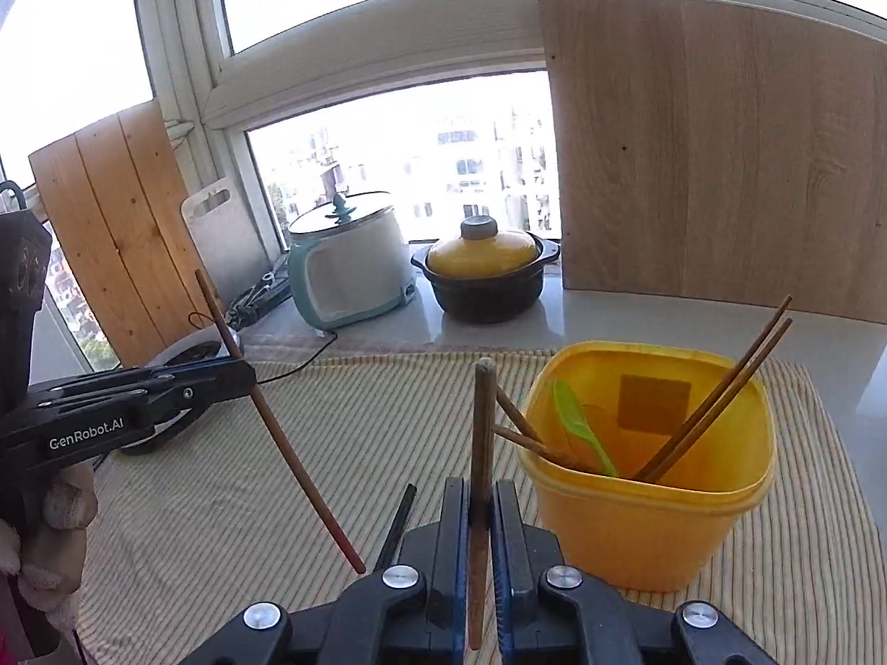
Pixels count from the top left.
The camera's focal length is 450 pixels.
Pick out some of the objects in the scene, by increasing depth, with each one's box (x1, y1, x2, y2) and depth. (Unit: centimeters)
1. yellow plastic bin: [518, 342, 776, 591]; 22.1 cm
2. green plastic spoon: [553, 379, 620, 477]; 28.1 cm
3. wooden plank board: [75, 115, 193, 345]; 49.0 cm
4. wooden plank board: [118, 100, 210, 316]; 59.0 cm
5. white cutting board: [181, 177, 270, 304]; 71.0 cm

